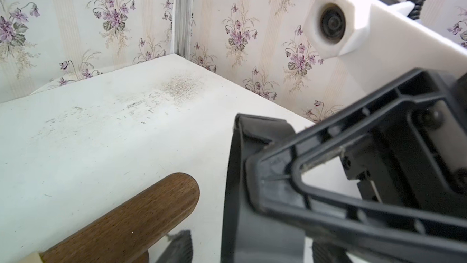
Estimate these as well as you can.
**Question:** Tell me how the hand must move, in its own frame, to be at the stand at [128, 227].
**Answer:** 4.9 inches to the left, then 4.5 inches down, then 3.7 inches forward

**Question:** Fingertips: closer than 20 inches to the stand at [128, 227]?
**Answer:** yes

